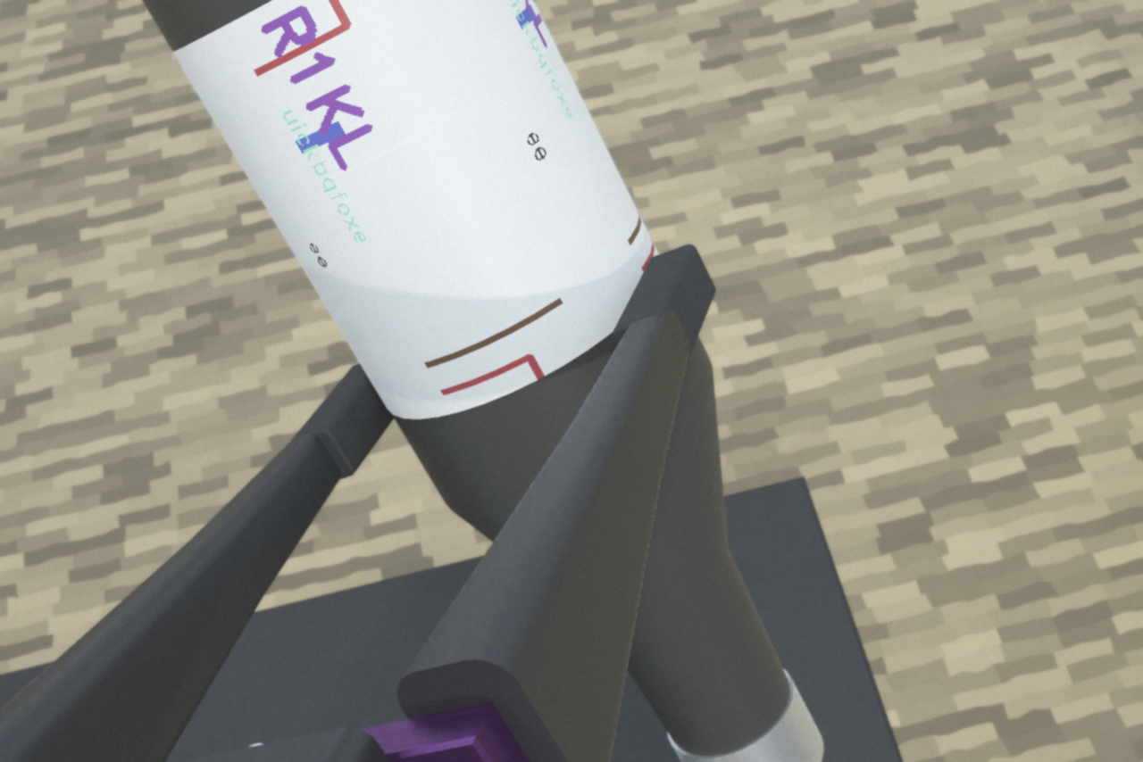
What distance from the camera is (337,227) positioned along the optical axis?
8.93 inches

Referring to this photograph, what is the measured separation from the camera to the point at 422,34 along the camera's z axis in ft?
0.703

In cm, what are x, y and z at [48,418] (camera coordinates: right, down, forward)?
(-59.6, 4.3, 154.0)

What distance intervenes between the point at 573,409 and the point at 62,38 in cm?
181.4

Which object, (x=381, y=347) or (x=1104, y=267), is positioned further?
(x=1104, y=267)

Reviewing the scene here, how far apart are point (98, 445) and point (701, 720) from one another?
135.5 centimetres

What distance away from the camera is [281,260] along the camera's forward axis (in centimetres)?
161.9

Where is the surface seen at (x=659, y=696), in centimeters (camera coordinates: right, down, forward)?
(1.8, 6.6, 28.1)

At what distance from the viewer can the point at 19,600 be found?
1.430 m

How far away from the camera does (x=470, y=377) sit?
9.21 inches

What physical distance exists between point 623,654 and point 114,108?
1762mm

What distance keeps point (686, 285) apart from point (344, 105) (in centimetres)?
6.5

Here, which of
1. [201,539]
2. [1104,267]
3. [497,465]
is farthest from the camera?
[1104,267]

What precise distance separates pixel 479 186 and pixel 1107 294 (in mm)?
1396

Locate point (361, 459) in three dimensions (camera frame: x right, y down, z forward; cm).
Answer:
(-4.0, 1.5, 25.6)

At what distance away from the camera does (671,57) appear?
171.6 centimetres

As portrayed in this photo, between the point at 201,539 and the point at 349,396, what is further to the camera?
the point at 349,396

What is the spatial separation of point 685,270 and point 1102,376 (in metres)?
1.314

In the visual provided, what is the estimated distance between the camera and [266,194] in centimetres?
23.4

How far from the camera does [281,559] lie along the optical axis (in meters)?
0.232

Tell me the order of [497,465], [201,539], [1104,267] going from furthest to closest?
1. [1104,267]
2. [497,465]
3. [201,539]

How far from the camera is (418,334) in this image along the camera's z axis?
9.15 inches
